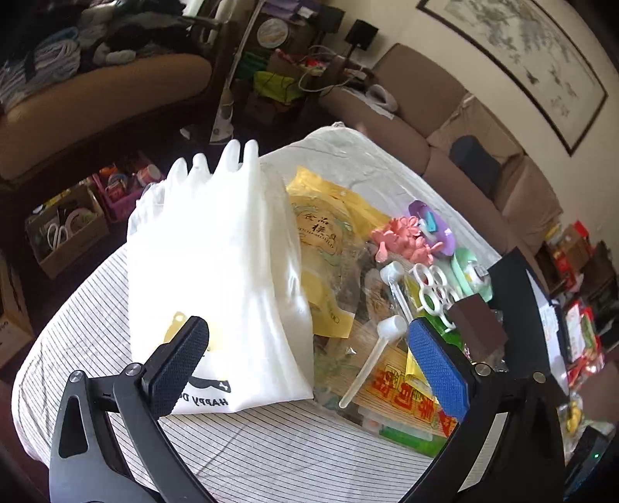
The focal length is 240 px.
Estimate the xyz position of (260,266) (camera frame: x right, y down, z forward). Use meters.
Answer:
(-0.032, 0.011, 0.160)

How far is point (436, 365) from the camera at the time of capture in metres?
0.077

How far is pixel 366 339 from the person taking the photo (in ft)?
0.696

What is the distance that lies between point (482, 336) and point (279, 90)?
133.7 centimetres

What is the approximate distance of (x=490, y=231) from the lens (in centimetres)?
95.6

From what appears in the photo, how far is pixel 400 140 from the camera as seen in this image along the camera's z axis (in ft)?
3.165

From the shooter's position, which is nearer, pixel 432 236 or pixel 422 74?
pixel 432 236

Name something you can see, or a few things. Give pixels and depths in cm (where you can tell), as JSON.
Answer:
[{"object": "white glove bag", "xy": [217, 279], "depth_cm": 15.2}, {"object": "white ring holder", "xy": [433, 286]}]

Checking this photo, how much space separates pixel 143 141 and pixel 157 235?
612mm

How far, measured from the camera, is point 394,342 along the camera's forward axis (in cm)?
22.0

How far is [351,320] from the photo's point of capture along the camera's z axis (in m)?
0.201

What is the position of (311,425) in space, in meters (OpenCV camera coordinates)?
(0.002, 0.141, 0.155)

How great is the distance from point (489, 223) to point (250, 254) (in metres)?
1.252

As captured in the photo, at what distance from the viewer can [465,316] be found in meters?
0.267

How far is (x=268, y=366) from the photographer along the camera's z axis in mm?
138

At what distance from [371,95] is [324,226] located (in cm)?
128.9

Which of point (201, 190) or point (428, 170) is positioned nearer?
point (201, 190)

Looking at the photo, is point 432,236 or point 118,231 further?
point 118,231
